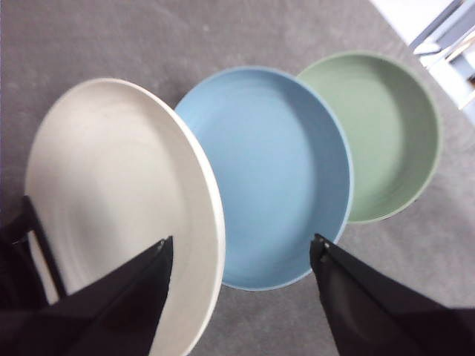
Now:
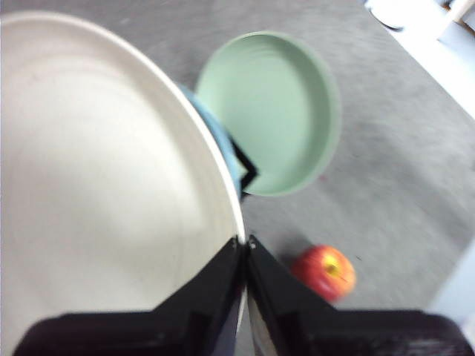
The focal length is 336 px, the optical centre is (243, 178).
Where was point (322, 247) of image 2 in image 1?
hidden
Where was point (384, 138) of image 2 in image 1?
[442, 188]
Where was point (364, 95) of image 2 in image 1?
hidden
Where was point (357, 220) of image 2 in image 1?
[417, 268]
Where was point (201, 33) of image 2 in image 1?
[274, 53]
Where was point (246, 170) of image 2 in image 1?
hidden
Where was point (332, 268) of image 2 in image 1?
hidden
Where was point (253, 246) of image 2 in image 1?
on the gripper
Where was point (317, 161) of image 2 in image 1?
[408, 192]
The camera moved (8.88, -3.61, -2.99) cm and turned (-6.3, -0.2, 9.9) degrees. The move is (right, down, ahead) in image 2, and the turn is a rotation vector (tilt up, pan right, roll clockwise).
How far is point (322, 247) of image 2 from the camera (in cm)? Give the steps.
Same point in image 1: hidden, so can't triangulate
Depth ~ 41.2 cm
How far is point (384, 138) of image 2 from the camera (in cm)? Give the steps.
Same point in image 1: (442, 188)
Lens distortion: small
With the camera's turn undone = (442, 188) rotated by (6.3, 0.2, -9.9) degrees = (441, 116)
Disparity in x = 441 - 384 = 57 px
Pixels from centre = 441 - 243 = 198 px
Depth = (focal length * move right - pixels from centre * move ahead) / disparity = (336 * 8.88 - 198 * (-2.99)) / 57 = (2983.68 - (-592.02)) / 57 = 3575.7 / 57 = 62.7 cm
